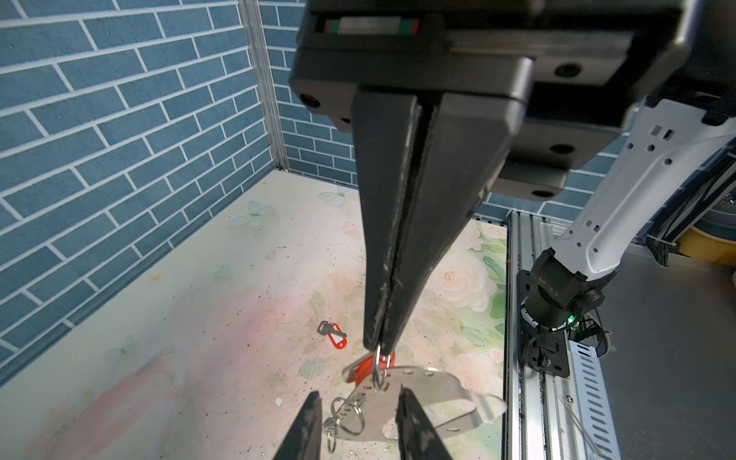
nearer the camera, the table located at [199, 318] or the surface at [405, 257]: The surface at [405, 257].
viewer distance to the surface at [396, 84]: 6.9 cm.
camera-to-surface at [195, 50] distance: 55.0 cm.
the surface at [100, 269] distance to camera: 49.4 cm.
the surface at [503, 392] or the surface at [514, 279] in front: The surface at [503, 392].
